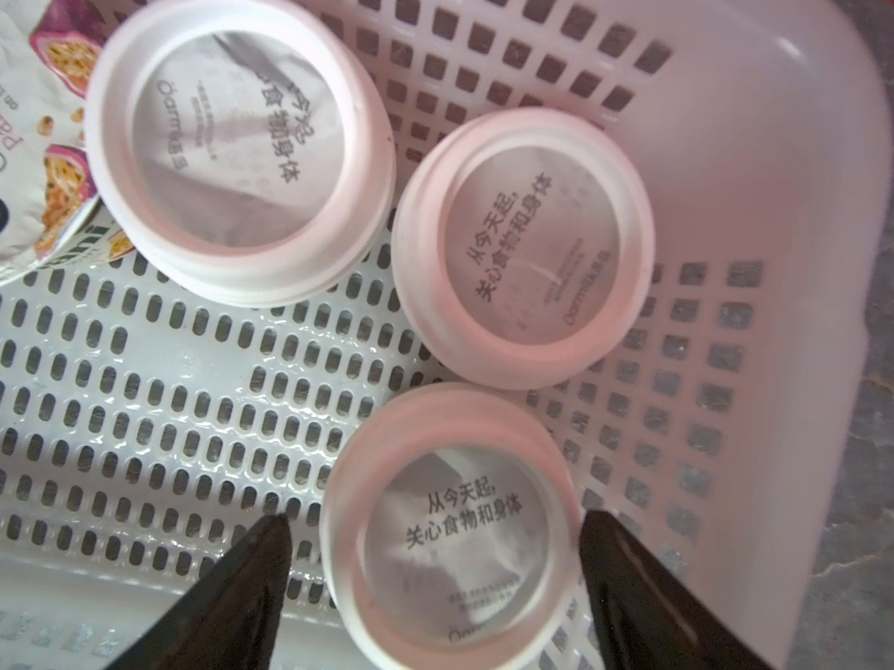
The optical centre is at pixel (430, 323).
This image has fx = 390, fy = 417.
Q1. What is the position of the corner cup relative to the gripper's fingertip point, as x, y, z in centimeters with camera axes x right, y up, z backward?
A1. (2.5, 6.9, -1.0)

